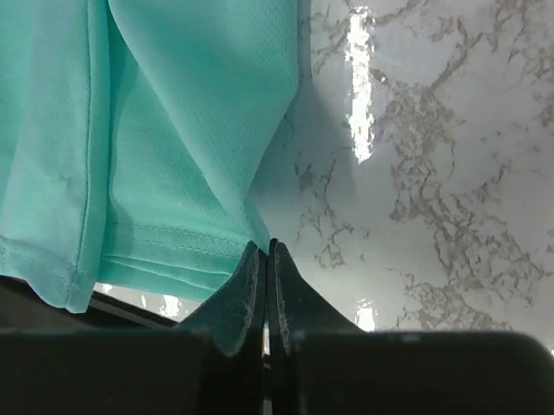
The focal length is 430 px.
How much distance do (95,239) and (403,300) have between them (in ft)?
0.408

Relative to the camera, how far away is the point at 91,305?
0.914ft

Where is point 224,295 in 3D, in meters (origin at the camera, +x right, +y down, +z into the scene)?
(-0.012, 0.020, 0.096)

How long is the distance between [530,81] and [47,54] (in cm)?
16.8

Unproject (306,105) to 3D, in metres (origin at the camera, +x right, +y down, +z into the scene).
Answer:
(0.010, -0.035, 0.147)

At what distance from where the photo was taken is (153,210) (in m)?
0.165

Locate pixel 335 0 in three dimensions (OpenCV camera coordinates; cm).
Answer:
(1.8, -6.3, 12.8)

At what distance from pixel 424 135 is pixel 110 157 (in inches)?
4.62

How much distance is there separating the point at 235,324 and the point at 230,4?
0.103m

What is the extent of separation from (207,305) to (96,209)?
103mm

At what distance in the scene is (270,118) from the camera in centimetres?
14.2

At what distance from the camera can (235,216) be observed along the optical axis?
0.477 ft

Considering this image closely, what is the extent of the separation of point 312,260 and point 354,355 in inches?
5.44

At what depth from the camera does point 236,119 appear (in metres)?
0.139

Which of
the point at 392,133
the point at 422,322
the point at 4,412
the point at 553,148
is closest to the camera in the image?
the point at 4,412

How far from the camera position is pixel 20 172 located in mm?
189

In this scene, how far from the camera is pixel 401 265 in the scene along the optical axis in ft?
0.496

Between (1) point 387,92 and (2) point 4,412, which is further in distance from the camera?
(1) point 387,92

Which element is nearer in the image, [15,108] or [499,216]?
[499,216]

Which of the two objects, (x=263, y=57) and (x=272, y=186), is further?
(x=272, y=186)

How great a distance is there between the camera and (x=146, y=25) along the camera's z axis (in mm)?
143

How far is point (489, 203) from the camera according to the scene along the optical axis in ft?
0.420

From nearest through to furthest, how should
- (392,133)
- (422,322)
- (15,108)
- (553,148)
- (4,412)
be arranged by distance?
(4,412) < (553,148) < (392,133) < (422,322) < (15,108)
